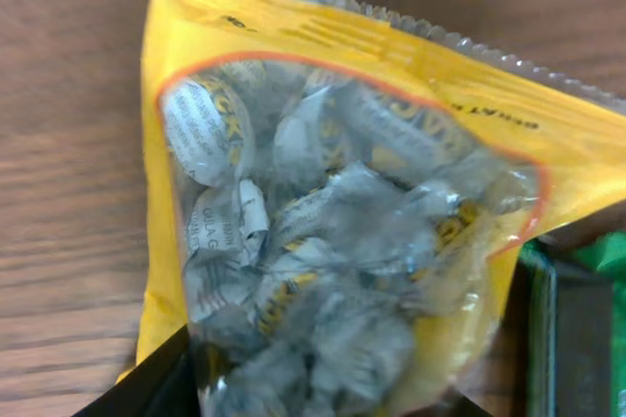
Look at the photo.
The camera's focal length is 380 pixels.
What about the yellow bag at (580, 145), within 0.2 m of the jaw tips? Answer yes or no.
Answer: Yes
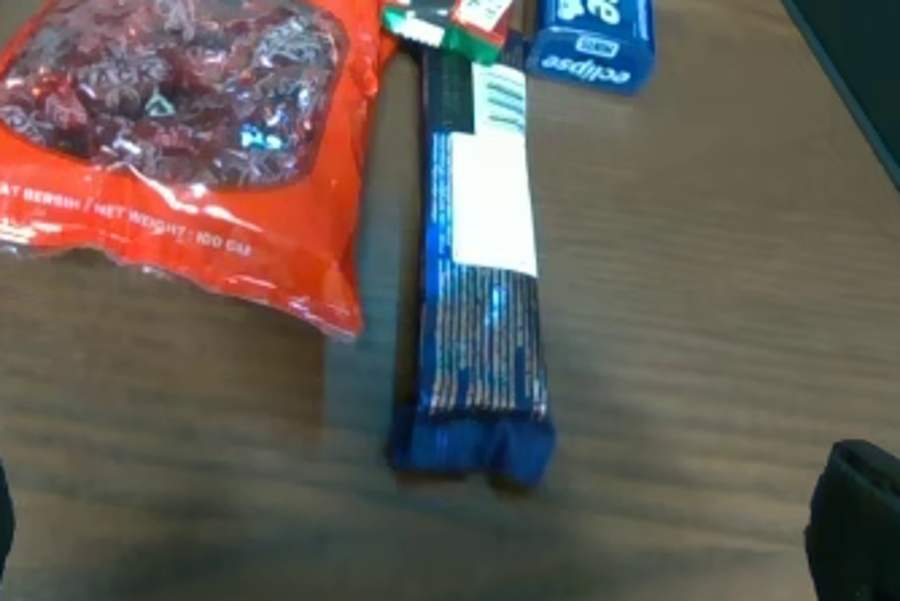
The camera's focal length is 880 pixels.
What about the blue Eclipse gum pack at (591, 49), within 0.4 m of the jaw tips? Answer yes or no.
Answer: Yes
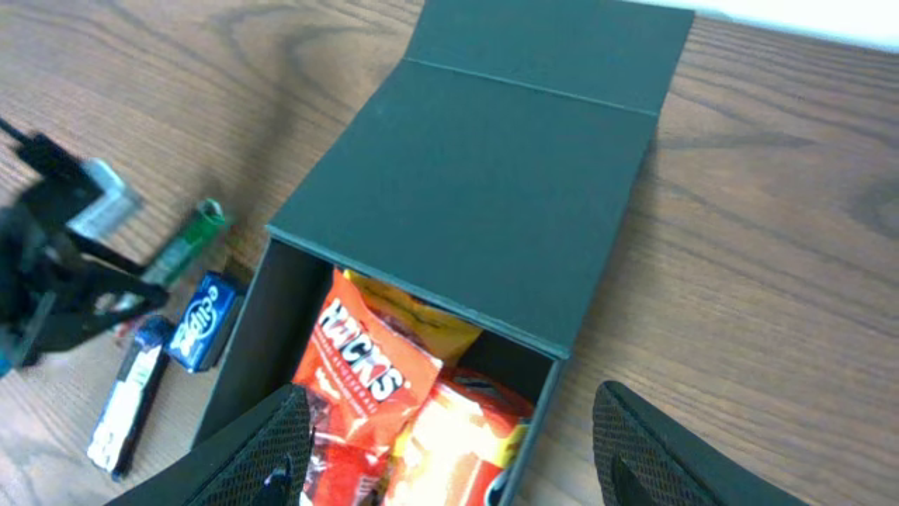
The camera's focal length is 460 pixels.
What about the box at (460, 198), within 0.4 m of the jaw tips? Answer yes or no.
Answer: Yes
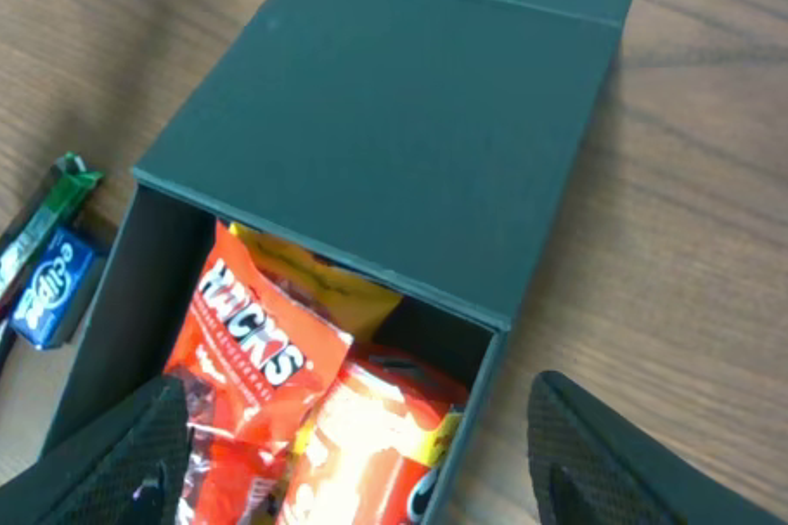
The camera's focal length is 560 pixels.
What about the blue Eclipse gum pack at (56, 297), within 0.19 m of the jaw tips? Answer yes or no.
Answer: No
